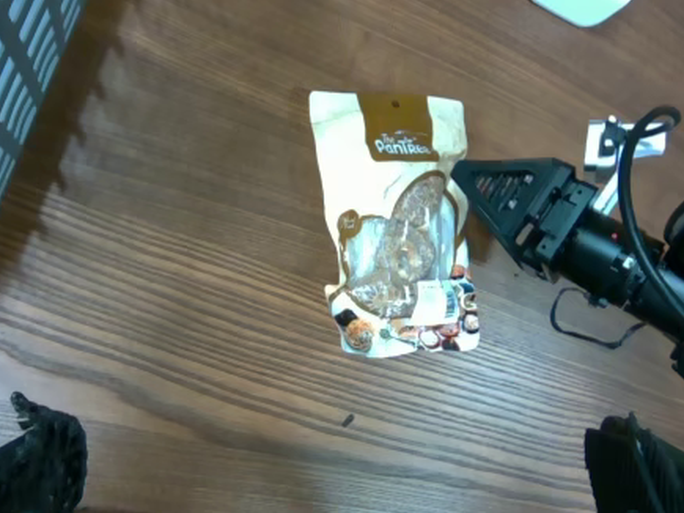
How much more remote from the camera is pixel 296,280 than pixel 36,313 (mm)? By about 64mm.
Which one is closer up, pixel 209,87 or pixel 518,317? Pixel 209,87 sits closer.
Tell me the distance from the camera to pixel 173,162. Use mm. Estimated at 395mm.
